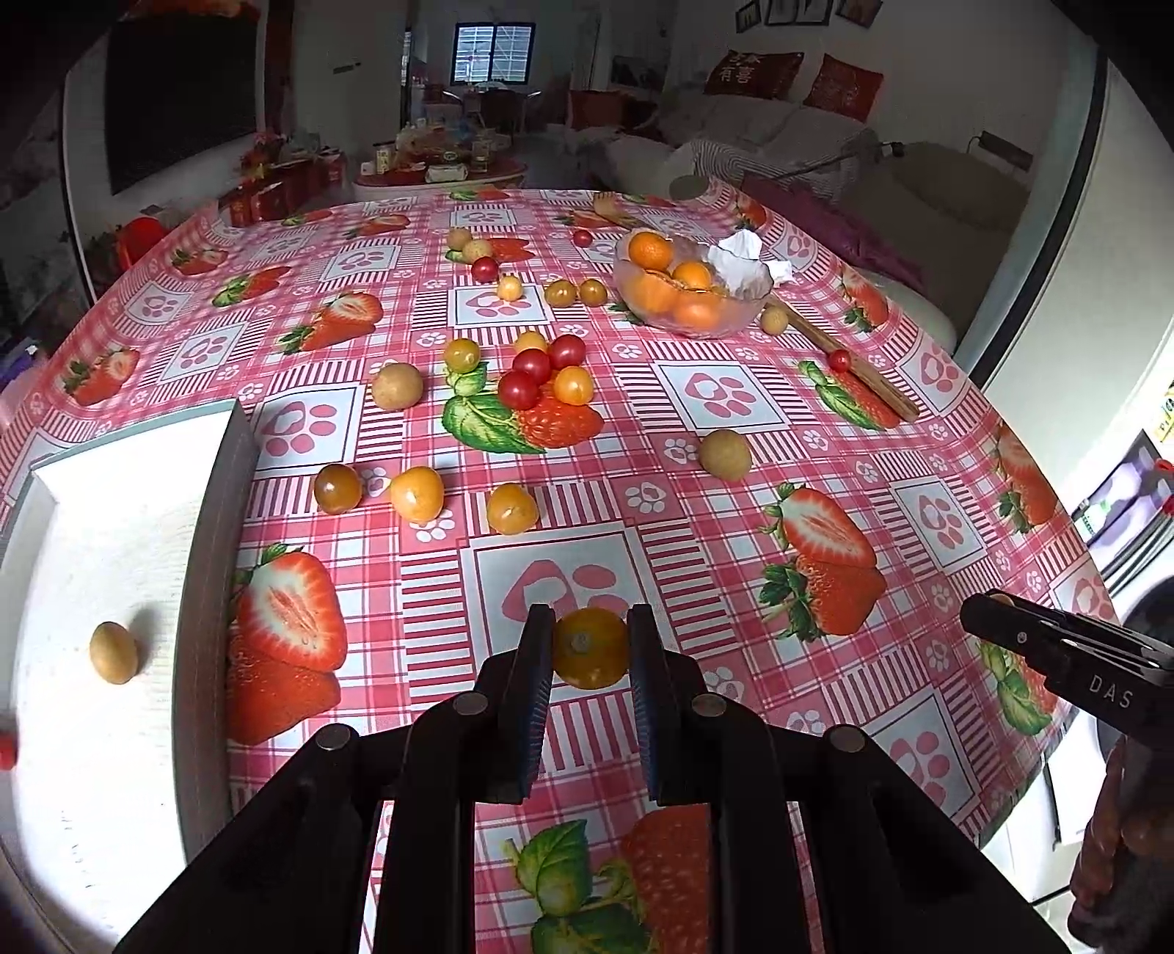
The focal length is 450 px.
0.012 metres of clearance, enough for the tan round fruit located at (723,455)?

no

How far apart, point to point, are the yellow tomato located at (588,637) and the red cherry tomato located at (515,389)? I need it in meters. Round it.

0.15 metres

Who is nearer to the camera, the yellow tomato located at (588,637) or the red cherry tomato located at (515,389)?

the yellow tomato

